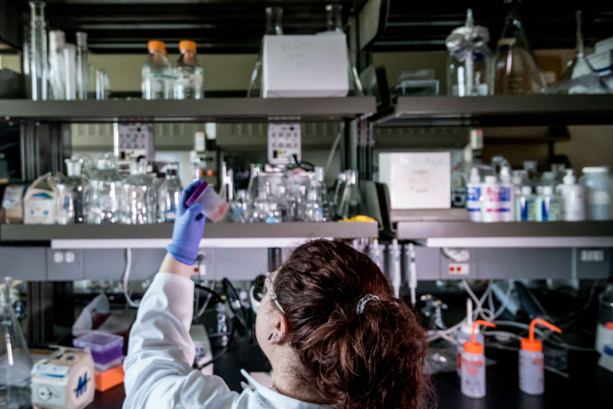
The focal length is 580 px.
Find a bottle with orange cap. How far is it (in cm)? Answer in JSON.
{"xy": [532, 360], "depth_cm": 144.2}
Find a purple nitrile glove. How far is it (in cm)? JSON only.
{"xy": [187, 229], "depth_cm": 124.8}
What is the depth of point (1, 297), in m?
1.451
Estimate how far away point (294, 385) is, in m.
0.957
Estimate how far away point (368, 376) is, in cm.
86.4
